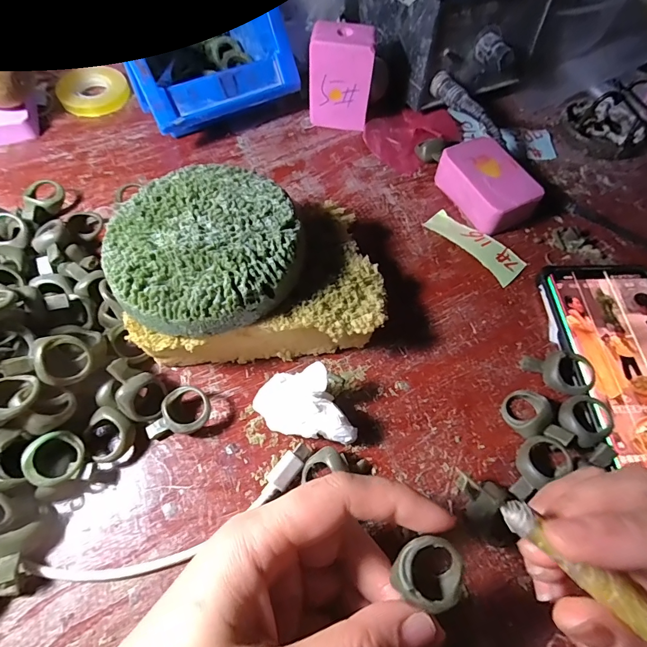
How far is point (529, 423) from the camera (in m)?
0.21
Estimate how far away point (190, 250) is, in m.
0.20
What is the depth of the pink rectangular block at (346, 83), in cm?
31.5
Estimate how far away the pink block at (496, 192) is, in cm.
29.2
